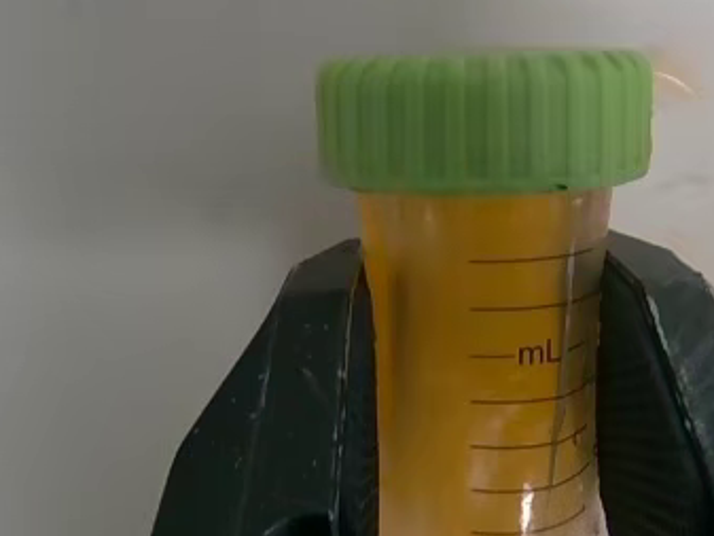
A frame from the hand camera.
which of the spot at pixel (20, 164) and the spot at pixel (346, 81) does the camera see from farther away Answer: From the camera's viewpoint, the farther of the spot at pixel (20, 164) and the spot at pixel (346, 81) is the spot at pixel (20, 164).
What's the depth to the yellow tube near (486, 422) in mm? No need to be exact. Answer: The distance between the lens and the yellow tube near (486, 422) is 87 millimeters.
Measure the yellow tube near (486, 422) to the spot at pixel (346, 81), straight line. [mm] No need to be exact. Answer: distance from the yellow tube near (486, 422) to the spot at pixel (346, 81) is roughly 37 millimeters
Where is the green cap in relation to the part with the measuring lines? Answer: The green cap is on top of the tube, above the measuring lines.
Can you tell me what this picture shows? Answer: A close-up of a yellow-orange tube with a ribbed green cap and dark measuring lines, held between two dark gripper jaws against a plain greyish background.
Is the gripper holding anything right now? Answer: Yes, it is holding a capped plastic tube between its two dark jaws.
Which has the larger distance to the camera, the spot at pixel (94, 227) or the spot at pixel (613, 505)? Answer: Of the two, the spot at pixel (94, 227) and the spot at pixel (613, 505), the farther is the spot at pixel (94, 227).
